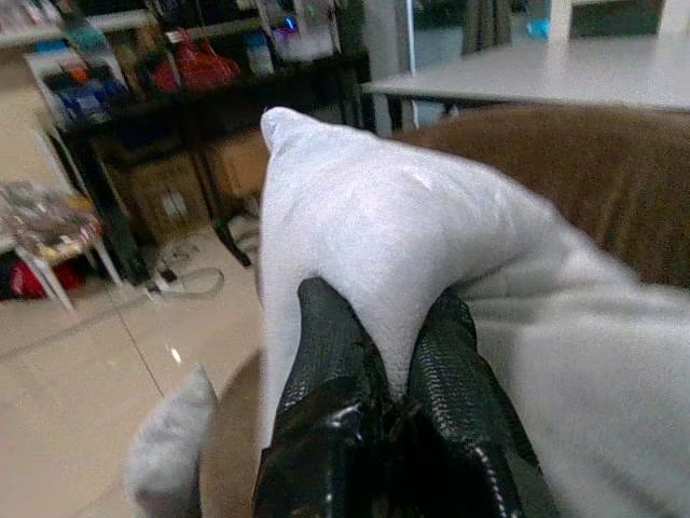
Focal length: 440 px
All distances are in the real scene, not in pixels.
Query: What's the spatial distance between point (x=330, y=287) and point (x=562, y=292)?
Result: I get 7.1 centimeters.
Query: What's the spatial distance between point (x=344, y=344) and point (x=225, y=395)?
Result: I get 76.1 centimeters.
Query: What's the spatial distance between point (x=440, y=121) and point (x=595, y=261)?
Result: I get 71.8 centimeters.
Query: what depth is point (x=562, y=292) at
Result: About 11.5 centimeters.
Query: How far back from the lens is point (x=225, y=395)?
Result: The depth is 75.9 centimeters.
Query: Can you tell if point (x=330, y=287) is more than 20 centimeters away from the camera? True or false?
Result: False
